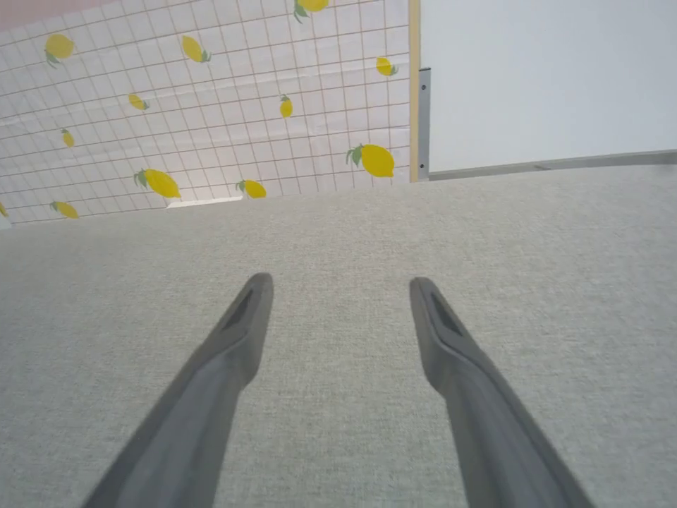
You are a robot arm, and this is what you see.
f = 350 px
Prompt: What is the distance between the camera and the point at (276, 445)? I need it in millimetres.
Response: approximately 164 millimetres

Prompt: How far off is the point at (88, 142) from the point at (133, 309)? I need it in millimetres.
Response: approximately 877 millimetres

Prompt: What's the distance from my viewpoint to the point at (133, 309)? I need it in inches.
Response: approximately 9.9 inches

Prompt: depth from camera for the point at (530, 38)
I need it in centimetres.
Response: approximately 86.9 centimetres

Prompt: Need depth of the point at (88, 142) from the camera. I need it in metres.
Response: approximately 0.883 metres

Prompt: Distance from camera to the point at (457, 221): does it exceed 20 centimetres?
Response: yes

